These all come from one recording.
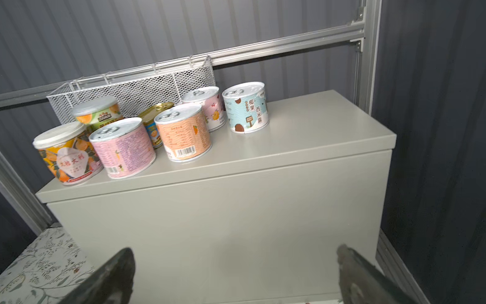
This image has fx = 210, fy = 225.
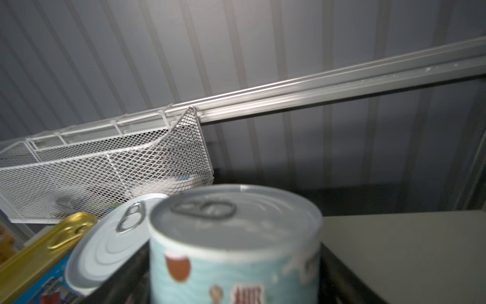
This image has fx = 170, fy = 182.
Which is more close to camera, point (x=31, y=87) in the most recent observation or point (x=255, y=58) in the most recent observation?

point (x=255, y=58) in the most recent observation

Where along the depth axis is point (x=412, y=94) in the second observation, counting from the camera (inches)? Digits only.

8.5

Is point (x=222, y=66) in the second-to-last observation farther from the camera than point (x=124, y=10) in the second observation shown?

Yes

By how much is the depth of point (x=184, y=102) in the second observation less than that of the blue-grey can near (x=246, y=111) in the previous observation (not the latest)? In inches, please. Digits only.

2.6

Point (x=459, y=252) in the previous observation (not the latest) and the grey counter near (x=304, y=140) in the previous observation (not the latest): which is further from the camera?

point (x=459, y=252) in the previous observation (not the latest)

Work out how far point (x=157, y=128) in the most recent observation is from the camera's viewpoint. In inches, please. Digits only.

11.1

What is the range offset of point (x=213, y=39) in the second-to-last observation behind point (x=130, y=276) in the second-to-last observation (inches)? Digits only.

16.6

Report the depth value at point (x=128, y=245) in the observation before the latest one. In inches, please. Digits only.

14.9

